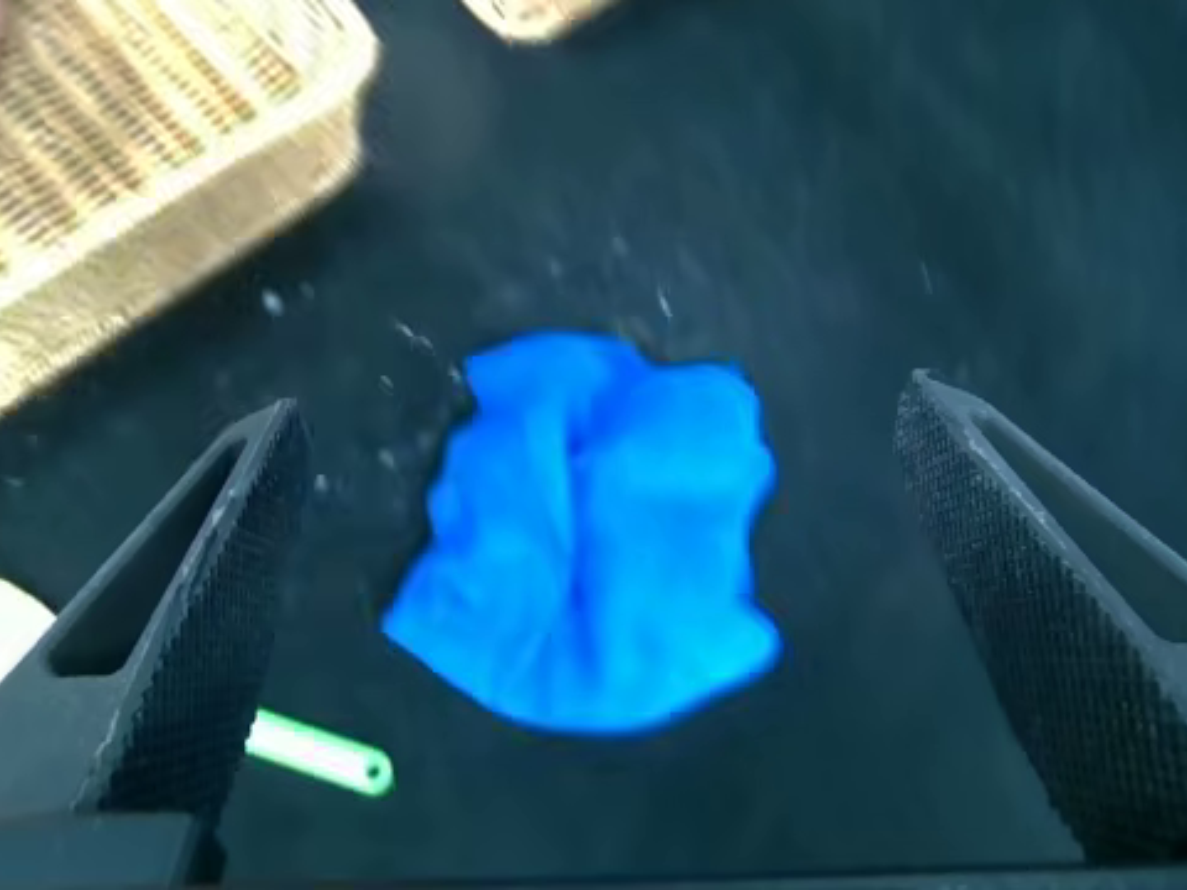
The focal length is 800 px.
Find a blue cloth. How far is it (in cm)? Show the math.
Pixel: (589, 535)
Opposite edges: (429, 497), (753, 578)
Apparent size = sqrt((753 - 429)^2 + (578 - 497)^2) = 334 px
True size ≈ 12.9 cm
Depth = focal length * true size / apparent size = 800 * 12.9 / 334 = 30.9 cm
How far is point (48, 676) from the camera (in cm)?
7.3
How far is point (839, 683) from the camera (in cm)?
35.2
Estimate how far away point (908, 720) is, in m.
0.357
